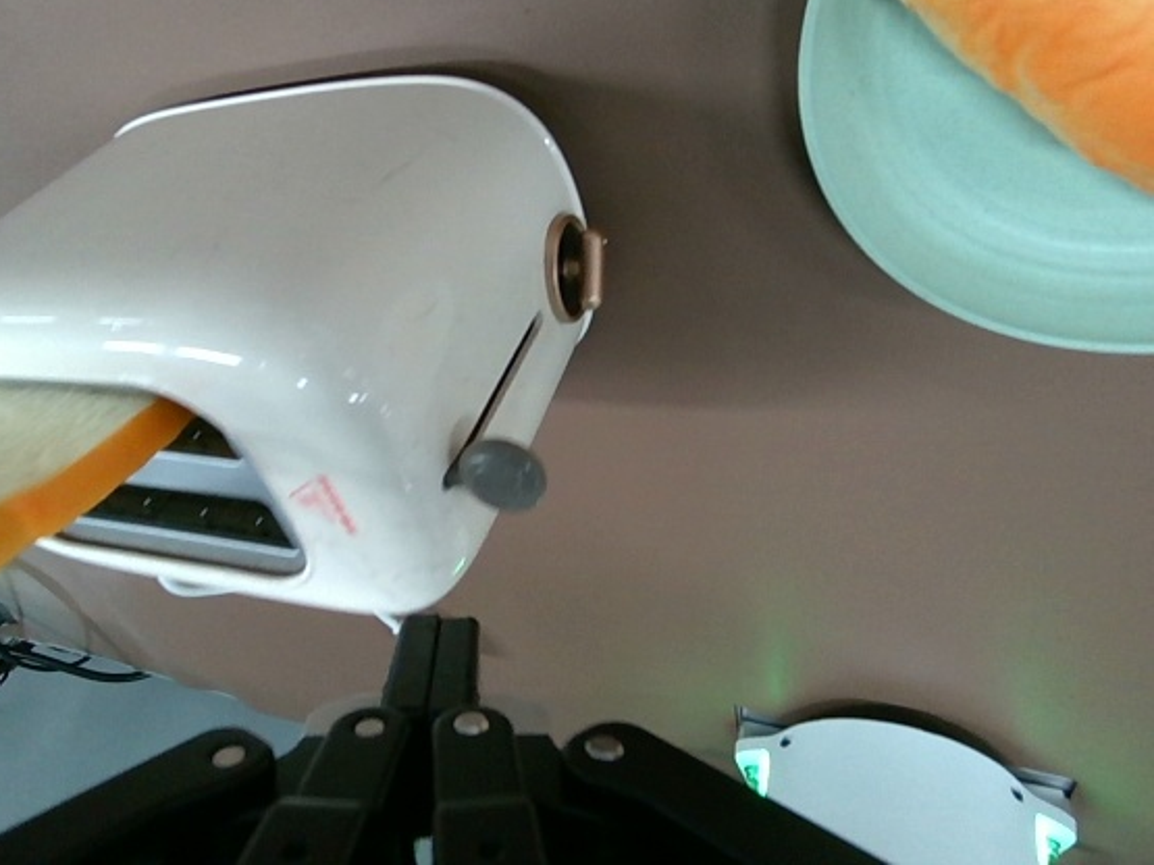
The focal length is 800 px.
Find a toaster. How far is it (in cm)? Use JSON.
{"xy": [352, 271], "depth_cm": 21.1}
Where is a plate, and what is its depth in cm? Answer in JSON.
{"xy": [957, 194], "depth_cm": 26.4}
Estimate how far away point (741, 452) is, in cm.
38.1
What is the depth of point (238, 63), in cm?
33.6
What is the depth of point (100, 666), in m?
0.983
